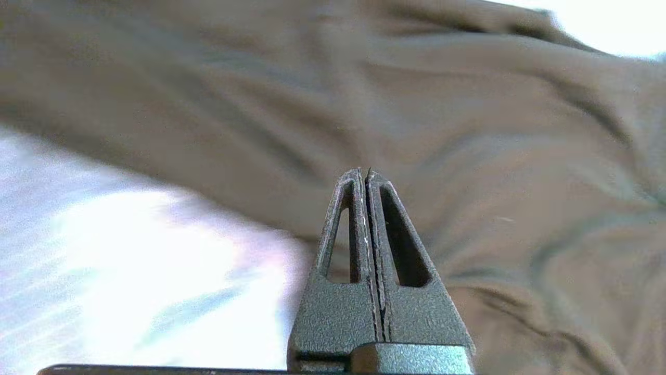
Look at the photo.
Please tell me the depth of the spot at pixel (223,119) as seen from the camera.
18.1 centimetres
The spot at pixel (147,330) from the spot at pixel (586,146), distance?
40.1 centimetres
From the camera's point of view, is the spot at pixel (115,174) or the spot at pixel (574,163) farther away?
The spot at pixel (574,163)
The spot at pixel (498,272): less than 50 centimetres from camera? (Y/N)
Y
